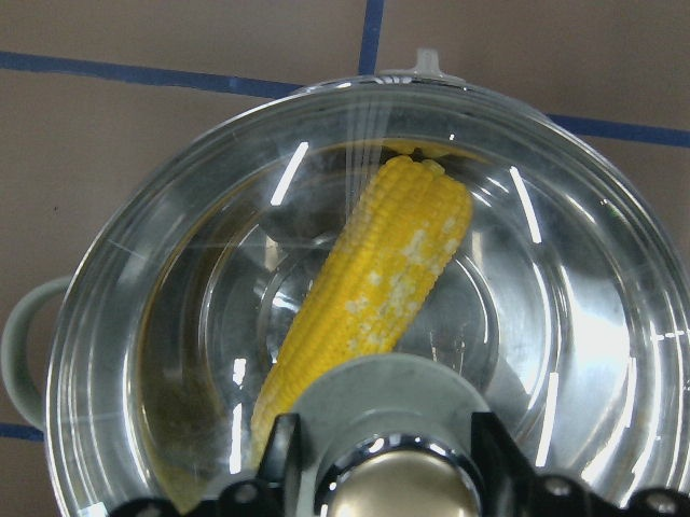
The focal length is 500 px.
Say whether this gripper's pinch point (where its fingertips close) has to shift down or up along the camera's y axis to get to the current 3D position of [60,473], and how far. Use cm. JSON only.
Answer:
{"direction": "down", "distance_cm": 2.2}

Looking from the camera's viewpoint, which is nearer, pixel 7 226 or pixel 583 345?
pixel 583 345

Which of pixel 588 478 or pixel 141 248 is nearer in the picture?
pixel 141 248

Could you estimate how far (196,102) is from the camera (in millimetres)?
303

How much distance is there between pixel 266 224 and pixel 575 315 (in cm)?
15.6

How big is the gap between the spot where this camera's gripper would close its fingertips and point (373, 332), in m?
0.070

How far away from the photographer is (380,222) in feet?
0.728

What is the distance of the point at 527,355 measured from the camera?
0.904 ft

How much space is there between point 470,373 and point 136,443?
178mm

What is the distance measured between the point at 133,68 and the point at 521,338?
27.5 centimetres

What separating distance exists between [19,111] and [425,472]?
316 mm

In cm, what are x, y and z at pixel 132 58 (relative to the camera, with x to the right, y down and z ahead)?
(-12.9, -12.0, 29.9)

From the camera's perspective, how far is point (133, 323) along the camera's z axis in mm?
193

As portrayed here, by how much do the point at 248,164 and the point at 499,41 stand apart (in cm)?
19.3

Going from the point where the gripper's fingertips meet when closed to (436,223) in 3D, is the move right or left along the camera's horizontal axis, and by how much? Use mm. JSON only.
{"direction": "right", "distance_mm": 27}

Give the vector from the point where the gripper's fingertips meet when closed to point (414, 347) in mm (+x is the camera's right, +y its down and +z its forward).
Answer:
(27, -6, 131)

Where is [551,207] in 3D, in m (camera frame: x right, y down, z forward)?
(0.081, -0.020, 0.200)

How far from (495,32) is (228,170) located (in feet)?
0.657

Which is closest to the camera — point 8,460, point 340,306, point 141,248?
point 141,248

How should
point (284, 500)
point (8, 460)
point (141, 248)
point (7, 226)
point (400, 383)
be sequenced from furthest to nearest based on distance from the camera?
point (8, 460), point (7, 226), point (141, 248), point (400, 383), point (284, 500)

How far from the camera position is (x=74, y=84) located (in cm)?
30.2

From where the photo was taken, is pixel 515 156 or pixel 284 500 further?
pixel 515 156

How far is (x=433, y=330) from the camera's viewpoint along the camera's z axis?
289 millimetres

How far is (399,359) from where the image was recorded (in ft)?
0.505

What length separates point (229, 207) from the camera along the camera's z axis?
0.664 ft

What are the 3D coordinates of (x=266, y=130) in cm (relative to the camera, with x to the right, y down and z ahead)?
(-2.9, -4.6, 18.1)

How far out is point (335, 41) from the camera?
0.976ft
